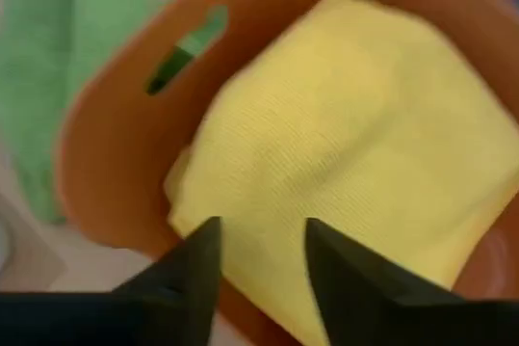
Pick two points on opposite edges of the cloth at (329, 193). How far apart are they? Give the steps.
Actual size ≈ 15.4 cm
Endpoints: (239, 289), (461, 56)
Size in pixels = sqrt((461 - 239)^2 + (289 - 56)^2) = 322 px
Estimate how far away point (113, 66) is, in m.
0.118
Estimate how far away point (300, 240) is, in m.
0.141
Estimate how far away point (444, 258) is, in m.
0.146
